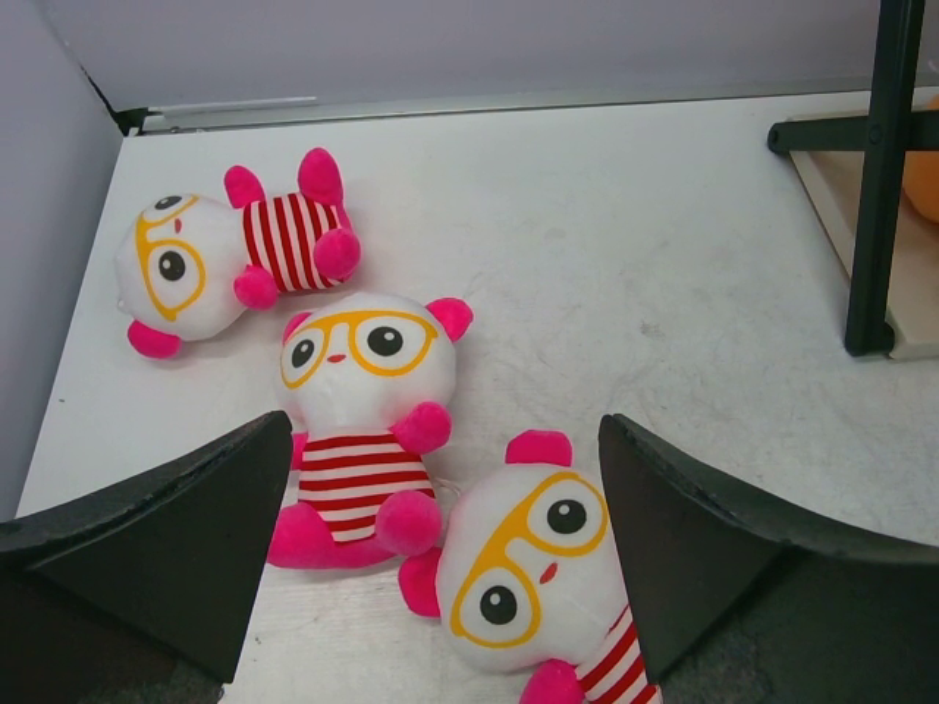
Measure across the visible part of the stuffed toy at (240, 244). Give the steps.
Physical span ≈ 18.1 cm
Endpoints: (120, 297), (342, 200)
Apparent span = sqrt((342 - 120)^2 + (297 - 200)^2) = 242 px
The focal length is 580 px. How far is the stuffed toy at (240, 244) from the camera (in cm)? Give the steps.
Depth = focal length * physical span / apparent span = 580 * 18.1 / 242 = 43.4 cm
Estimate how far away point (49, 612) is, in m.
0.06
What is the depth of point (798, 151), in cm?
51.6
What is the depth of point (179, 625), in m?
0.09
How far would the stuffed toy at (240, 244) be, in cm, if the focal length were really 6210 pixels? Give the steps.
Depth = focal length * physical span / apparent span = 6210 * 18.1 / 242 = 464.5 cm
